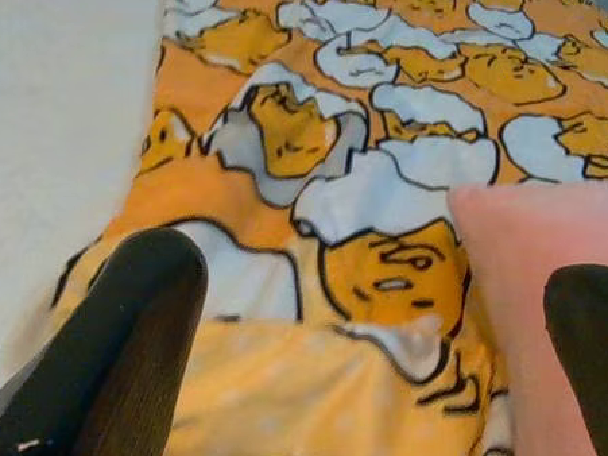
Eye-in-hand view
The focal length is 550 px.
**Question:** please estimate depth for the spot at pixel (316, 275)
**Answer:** 36.3 centimetres

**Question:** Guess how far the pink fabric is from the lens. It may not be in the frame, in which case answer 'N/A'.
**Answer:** 26.5 centimetres

